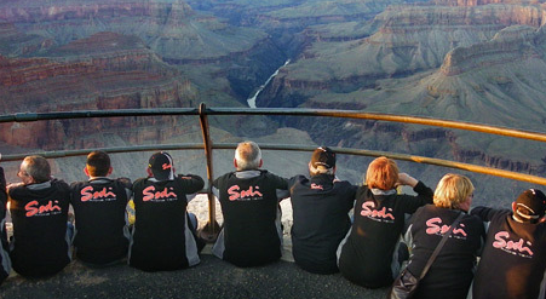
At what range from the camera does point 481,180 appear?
186 feet

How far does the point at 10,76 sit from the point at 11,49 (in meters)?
31.2

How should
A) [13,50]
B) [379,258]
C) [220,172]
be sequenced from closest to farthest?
1. [379,258]
2. [220,172]
3. [13,50]

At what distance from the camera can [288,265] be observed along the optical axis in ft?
16.6

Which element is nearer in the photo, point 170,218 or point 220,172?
point 170,218

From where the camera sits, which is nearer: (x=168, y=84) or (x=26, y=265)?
(x=26, y=265)

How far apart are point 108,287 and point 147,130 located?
5364 cm

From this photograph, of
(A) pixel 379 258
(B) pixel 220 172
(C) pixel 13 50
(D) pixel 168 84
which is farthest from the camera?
(C) pixel 13 50

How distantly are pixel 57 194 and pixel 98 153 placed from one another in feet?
1.75

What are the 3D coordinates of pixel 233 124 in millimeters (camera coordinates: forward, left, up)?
(71133, 5301, 3355)

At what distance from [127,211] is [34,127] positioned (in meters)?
45.3

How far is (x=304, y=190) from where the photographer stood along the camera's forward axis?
200 inches

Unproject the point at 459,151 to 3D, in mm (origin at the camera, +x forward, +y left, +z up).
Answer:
(65037, -22286, -304)

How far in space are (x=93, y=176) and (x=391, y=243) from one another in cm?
282

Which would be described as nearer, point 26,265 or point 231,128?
point 26,265

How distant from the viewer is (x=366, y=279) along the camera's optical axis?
4620 mm

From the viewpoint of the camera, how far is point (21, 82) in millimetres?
51540

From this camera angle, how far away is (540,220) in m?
4.18

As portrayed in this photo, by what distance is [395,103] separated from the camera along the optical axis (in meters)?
80.3

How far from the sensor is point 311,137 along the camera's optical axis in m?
77.7

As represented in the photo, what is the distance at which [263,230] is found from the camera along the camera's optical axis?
513cm

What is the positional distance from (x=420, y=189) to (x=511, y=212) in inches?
32.6

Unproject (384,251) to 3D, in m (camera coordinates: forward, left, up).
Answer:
(4.65, -0.96, -0.88)
